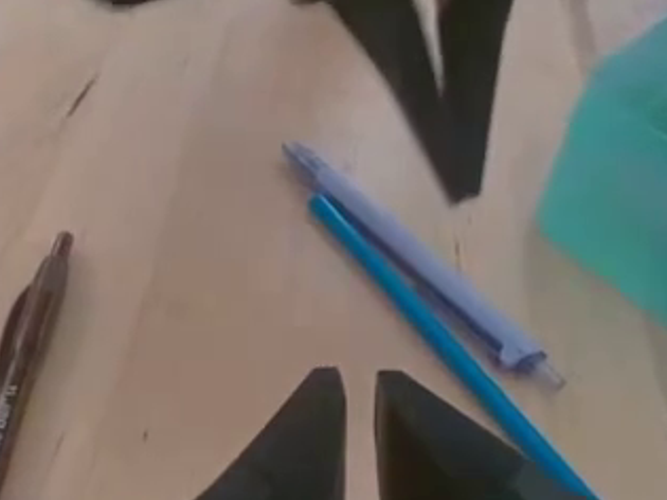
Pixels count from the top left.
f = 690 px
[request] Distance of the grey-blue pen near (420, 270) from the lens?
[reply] 26.0 cm
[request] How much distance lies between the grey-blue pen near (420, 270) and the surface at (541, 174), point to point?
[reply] 10.1 cm
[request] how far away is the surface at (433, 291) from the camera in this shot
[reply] 25.8 cm
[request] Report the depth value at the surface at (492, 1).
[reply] 18.2 cm
